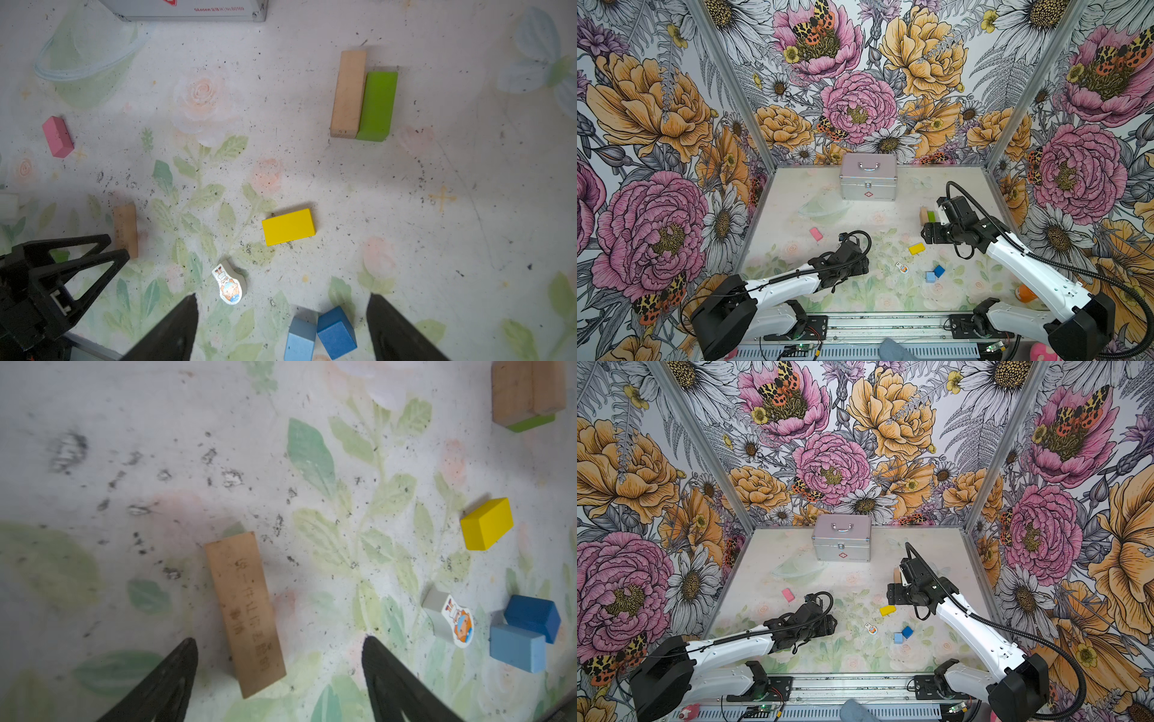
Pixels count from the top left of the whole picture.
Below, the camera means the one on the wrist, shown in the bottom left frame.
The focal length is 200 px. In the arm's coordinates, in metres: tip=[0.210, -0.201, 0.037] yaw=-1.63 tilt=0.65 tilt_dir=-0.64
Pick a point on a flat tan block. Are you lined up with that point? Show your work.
Flat tan block: at (247, 611)
Going straight down, the gripper lands at: (270, 640)
Gap right in the picture ≈ -0.012 m
Gap up in the picture ≈ 0.016 m
Picture right, in the arm's axes = (cos(yaw), sin(yaw)) = (cos(-1.63), sin(-1.63)) = (-0.059, -0.998)
Picture up, in the arm's axes = (-sin(yaw), cos(yaw)) = (0.998, -0.059)
Move = gap right × picture right + gap up × picture up = -0.012 × (-0.059, -0.998) + 0.016 × (0.998, -0.059) = (0.017, 0.011) m
Goal = tip + move = (0.210, -0.201) + (0.017, 0.011) = (0.227, -0.190) m
Length of the move = √(0.017² + 0.011²) = 0.02025 m
Lined up (within 0.02 m)? 0.02025 ≥ 0.02, so no
